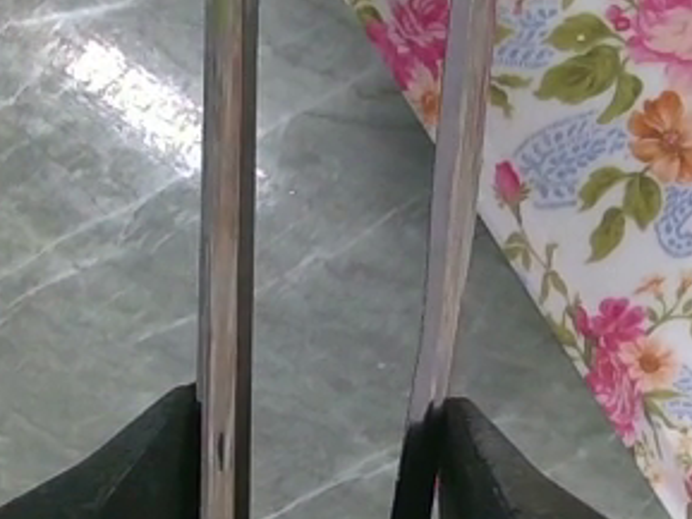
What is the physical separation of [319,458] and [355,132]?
0.100 m

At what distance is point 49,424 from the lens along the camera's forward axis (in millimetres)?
279

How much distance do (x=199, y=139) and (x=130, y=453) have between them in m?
0.144

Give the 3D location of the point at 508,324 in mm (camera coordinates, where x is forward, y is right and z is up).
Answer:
(264, 46, -18)

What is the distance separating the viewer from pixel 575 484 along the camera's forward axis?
0.931 feet

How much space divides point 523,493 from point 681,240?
0.561 ft

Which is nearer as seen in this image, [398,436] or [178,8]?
[178,8]

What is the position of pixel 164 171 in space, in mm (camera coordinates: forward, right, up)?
(250, -48, 23)

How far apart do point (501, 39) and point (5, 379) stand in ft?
0.554

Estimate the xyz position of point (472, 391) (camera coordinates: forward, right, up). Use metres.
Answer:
(0.273, 0.037, -0.039)

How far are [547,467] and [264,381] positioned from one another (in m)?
0.090

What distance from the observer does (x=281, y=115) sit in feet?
0.803

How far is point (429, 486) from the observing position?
134 millimetres

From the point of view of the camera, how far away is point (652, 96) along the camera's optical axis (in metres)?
0.238

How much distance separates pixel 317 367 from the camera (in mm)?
271

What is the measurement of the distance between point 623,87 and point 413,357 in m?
0.093

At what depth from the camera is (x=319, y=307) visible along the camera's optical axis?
0.264 meters

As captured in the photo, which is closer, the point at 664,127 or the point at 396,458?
the point at 664,127

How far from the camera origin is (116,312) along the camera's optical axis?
26.5 centimetres

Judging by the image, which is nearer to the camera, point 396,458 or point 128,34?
point 128,34

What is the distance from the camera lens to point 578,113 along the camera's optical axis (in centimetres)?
24.0
